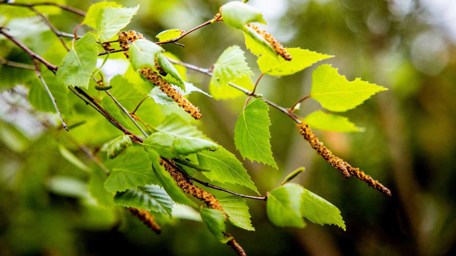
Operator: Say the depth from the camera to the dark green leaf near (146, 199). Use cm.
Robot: The camera is 16.3 centimeters from the dark green leaf near (146, 199).
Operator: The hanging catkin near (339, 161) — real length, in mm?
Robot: Approximately 53 millimeters.
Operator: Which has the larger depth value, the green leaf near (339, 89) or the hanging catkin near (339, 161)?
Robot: The more distant is the green leaf.
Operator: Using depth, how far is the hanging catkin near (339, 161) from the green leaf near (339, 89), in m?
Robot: 0.045 meters or so.
